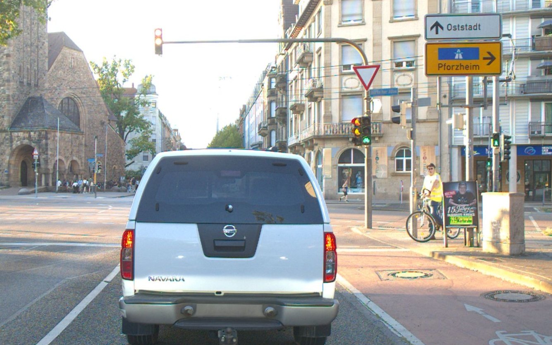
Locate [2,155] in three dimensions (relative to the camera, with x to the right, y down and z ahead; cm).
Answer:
(-3131, -185, 7491)

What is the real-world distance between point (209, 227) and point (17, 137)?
7488 centimetres

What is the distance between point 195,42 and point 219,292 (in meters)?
17.1

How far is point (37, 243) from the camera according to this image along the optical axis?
49.0ft

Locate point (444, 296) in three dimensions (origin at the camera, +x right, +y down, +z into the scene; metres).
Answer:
(2.15, 1.52, 8.68)

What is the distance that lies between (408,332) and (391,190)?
4372 cm

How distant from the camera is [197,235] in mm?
5231

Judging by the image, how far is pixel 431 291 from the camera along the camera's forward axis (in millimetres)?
9040

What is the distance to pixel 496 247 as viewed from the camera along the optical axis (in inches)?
479

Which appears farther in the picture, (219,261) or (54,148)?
(54,148)

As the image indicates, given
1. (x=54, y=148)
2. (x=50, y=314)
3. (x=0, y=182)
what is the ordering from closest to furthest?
(x=50, y=314), (x=0, y=182), (x=54, y=148)

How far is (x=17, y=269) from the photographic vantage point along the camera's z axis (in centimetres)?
1076

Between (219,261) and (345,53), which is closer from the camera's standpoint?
(219,261)

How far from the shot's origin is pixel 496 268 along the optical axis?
33.9ft

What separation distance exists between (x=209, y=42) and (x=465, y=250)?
38.3 ft

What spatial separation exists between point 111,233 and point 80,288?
9022 mm

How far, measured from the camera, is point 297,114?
219 feet

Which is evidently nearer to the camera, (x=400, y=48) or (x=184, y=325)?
(x=184, y=325)

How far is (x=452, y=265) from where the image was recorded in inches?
446

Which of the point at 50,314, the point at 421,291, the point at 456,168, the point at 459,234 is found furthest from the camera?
the point at 456,168

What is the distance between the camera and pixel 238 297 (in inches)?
207

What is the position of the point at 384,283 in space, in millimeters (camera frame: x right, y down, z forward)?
(1574, 1546, 9817)

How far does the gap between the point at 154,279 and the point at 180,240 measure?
345 mm
